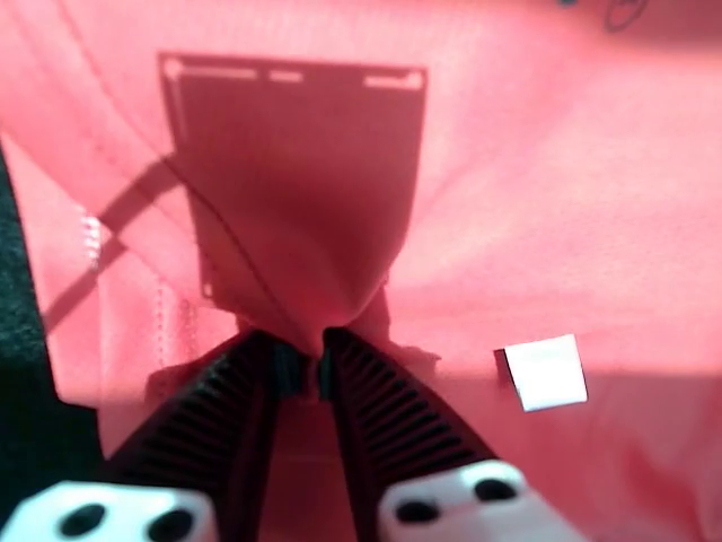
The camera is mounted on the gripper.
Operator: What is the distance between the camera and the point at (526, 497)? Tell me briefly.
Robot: The point at (526, 497) is at a depth of 7.4 centimeters.
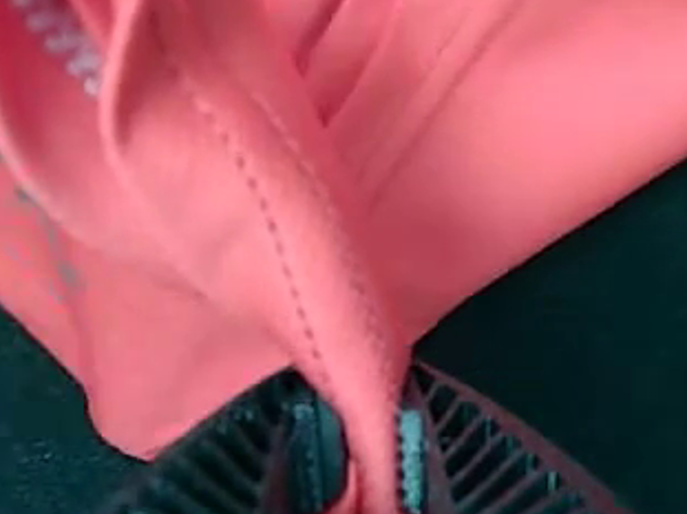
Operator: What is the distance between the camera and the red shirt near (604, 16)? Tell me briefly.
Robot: The red shirt near (604, 16) is at a depth of 17.3 centimeters.
